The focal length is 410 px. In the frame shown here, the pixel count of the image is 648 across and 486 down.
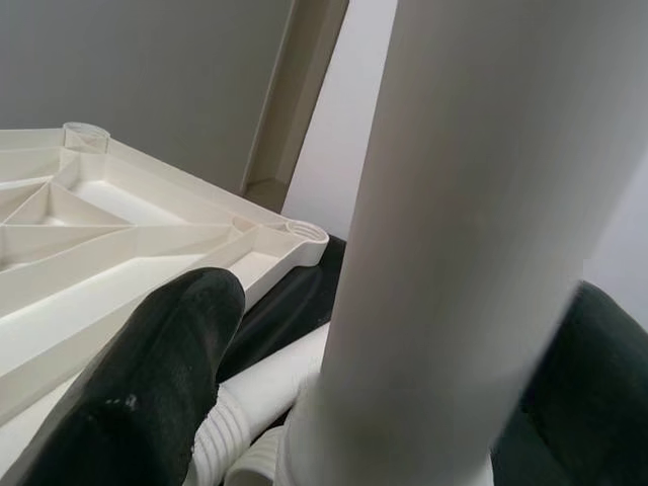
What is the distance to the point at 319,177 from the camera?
1.815 feet

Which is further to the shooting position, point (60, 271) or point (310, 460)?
point (60, 271)

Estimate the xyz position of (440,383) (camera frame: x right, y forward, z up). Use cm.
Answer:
(1.7, 6.1, -2.2)

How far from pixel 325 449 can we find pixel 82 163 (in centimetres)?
50.1

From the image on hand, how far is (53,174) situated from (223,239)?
0.197 m

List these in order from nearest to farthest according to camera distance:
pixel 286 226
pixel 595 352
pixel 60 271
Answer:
1. pixel 595 352
2. pixel 60 271
3. pixel 286 226

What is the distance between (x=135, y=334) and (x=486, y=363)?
0.054m

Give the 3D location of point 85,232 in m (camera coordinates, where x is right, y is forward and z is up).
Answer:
(-0.192, 0.328, 0.004)

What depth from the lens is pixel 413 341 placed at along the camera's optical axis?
0.198ft

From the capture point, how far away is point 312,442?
0.073m

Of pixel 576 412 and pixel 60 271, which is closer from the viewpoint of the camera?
pixel 576 412

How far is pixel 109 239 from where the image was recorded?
1.102 ft

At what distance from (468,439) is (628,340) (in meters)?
0.029

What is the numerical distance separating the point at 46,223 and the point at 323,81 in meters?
0.346

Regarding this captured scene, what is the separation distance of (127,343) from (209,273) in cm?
2.4

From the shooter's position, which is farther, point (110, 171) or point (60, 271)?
point (110, 171)

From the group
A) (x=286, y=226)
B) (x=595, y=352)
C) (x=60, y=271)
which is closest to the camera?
(x=595, y=352)

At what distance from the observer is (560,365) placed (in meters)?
0.069

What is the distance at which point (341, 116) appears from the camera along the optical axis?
0.524 m

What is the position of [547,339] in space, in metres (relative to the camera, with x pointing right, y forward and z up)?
(0.036, 0.067, -0.017)

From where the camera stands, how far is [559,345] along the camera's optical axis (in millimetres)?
69

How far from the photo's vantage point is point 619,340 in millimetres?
63

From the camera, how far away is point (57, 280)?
27.5 centimetres
